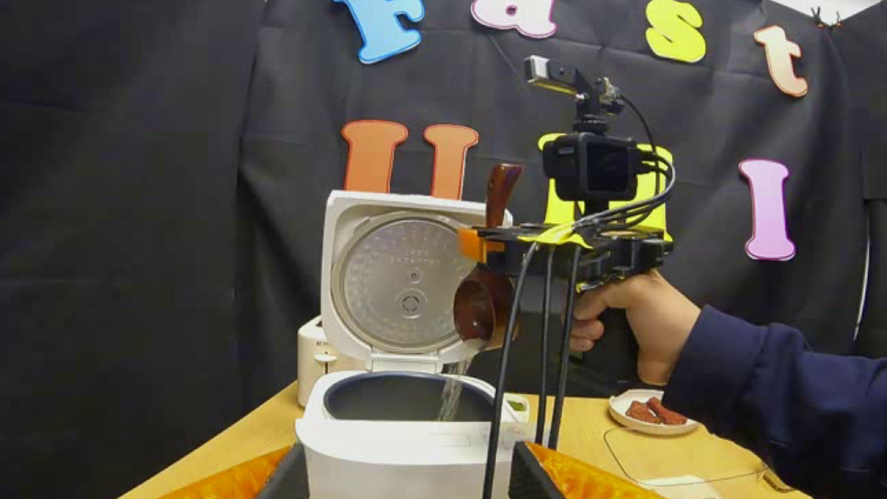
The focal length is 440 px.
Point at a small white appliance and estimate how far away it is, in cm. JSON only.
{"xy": [394, 461], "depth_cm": 26.8}
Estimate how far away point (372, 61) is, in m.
0.946
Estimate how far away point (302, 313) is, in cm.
93.6
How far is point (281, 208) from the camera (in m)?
0.925
